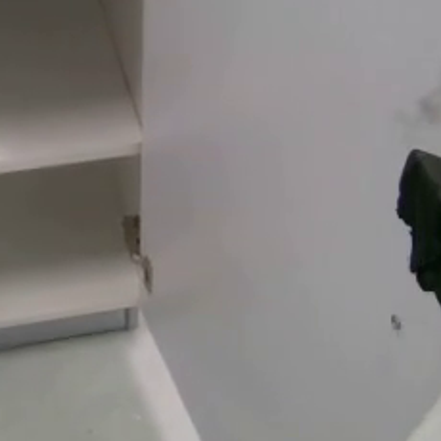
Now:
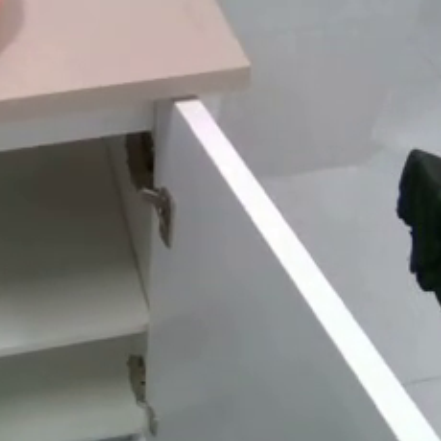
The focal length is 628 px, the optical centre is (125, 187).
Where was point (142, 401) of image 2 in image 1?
[137, 255]
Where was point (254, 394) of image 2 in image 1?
[245, 61]
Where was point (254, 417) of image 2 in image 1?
[246, 94]
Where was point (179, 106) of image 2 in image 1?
out of view
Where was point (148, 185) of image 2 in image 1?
out of view
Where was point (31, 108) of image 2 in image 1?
out of view
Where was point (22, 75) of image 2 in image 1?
out of view
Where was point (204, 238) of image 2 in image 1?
out of view
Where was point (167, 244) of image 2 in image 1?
out of view
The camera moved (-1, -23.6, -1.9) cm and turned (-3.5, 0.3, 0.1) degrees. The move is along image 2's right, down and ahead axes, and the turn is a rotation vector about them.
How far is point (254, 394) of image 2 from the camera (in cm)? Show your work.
Same point in image 1: (245, 61)
Lens distortion: small
Without the rotation = (245, 61) rotated by (3.5, -0.3, -0.1) degrees = (243, 20)
Parallax in y = 20 - 394 = -374 px
Pixels from centre = 20 - 187 = -167 px
Depth = (focal length * move down - pixels from centre * move ahead) / parallax = (628 * (-23.6) - (-167) * (-1.9)) / (-374) = (-14820.8 - 317.3) / (-374) = -15138.1 / (-374) = 40.5 cm
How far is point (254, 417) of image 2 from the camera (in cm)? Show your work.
Same point in image 1: (246, 94)
Lens distortion: small
Without the rotation = (246, 94) rotated by (3.5, -0.3, -0.1) degrees = (244, 54)
Parallax in y = 54 - 417 = -363 px
Pixels from centre = 54 - 187 = -133 px
Depth = (focal length * move down - pixels from centre * move ahead) / parallax = (628 * (-23.6) - (-133) * (-1.9)) / (-363) = (-14820.8 - 252.7) / (-363) = -15073.5 / (-363) = 41.5 cm
